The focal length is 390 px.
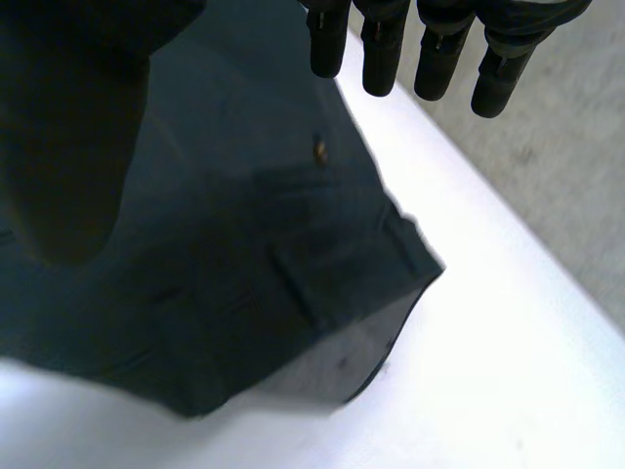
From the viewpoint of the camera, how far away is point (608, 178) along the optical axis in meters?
0.531

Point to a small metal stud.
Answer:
(318, 149)

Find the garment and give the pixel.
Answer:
(244, 274)

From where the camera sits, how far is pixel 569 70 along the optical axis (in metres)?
0.534

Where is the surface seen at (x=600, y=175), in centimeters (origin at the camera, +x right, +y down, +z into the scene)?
(41.1, -7.9, 53.7)

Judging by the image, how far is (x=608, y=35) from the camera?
19.68 inches

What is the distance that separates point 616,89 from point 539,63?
0.104 meters

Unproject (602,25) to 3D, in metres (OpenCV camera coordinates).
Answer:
(0.385, -0.270, 0.502)

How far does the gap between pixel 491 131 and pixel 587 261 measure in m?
0.244

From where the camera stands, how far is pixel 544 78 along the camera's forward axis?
0.556m

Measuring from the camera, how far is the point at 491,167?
632mm

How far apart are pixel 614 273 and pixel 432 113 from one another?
1.224ft

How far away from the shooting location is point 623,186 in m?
0.523

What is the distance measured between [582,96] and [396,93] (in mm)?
269

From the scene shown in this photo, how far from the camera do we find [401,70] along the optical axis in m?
0.697

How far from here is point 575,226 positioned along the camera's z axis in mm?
569
